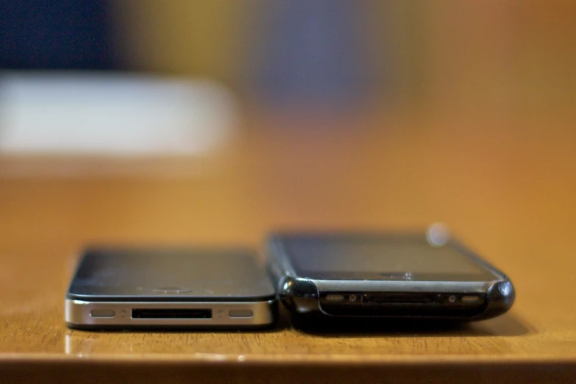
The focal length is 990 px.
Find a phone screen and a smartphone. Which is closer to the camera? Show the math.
Phone screen: at (381, 259), depth: about 29.0 cm
Smartphone: at (385, 277), depth: about 26.2 cm
Comparison: 26.2 < 29.0
Answer: smartphone
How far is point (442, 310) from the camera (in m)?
0.257
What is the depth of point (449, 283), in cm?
25.8
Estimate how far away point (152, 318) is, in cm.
25.6
